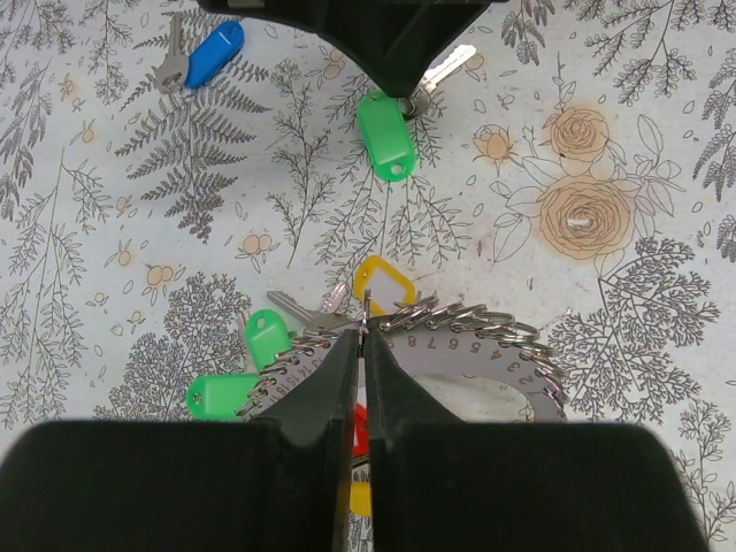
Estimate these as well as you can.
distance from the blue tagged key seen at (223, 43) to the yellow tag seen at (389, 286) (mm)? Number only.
178

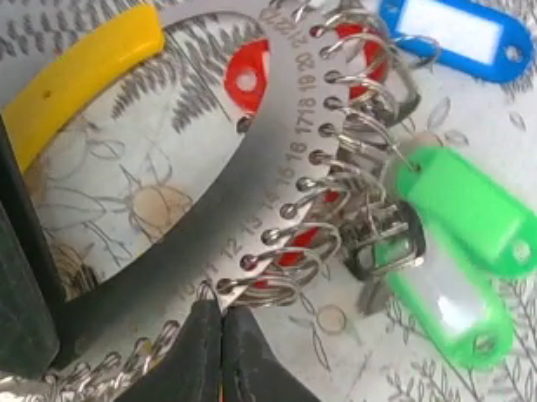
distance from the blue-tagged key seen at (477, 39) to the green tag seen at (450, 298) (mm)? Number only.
80

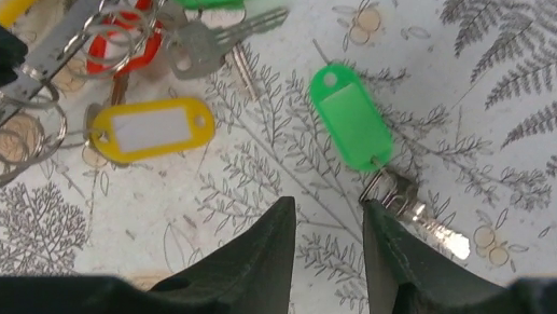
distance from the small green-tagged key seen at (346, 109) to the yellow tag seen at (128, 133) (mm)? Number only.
86

